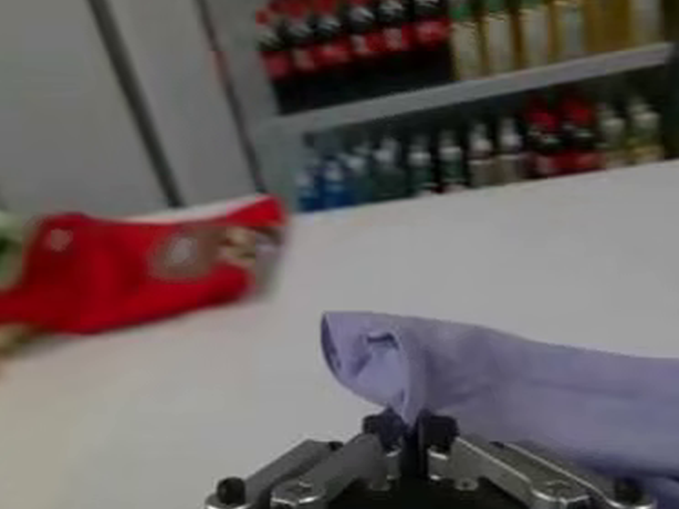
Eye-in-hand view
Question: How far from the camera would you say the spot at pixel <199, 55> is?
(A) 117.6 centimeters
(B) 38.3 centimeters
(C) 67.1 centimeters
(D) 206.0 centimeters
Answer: (D) 206.0 centimeters

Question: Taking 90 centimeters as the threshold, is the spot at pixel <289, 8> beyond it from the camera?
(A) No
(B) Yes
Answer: (B) Yes

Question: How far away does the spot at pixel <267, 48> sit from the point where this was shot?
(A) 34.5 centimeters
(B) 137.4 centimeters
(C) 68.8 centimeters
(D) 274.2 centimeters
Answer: (B) 137.4 centimeters

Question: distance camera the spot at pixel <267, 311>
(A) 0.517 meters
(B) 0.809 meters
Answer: (A) 0.517 meters

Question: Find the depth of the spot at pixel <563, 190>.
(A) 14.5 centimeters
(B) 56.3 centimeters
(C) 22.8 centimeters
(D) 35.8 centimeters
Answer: (B) 56.3 centimeters

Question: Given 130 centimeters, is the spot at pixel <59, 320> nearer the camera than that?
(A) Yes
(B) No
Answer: (A) Yes

